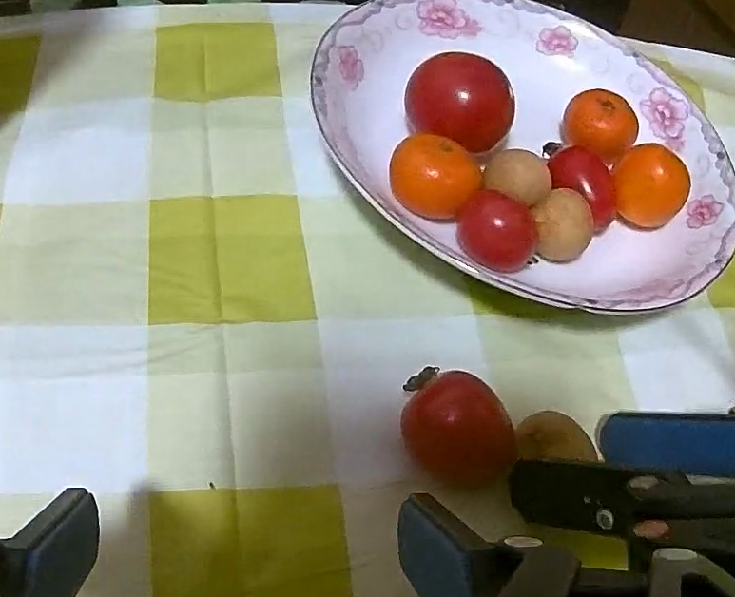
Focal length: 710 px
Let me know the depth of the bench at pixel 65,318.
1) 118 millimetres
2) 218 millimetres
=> 2
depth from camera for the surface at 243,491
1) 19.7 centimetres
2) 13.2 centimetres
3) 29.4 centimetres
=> 1
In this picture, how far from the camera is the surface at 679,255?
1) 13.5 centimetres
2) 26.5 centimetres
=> 2
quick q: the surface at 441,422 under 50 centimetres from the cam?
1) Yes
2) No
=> 1
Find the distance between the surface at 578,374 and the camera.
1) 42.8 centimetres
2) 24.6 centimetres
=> 2
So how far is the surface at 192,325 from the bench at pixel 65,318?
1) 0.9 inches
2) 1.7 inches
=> 2
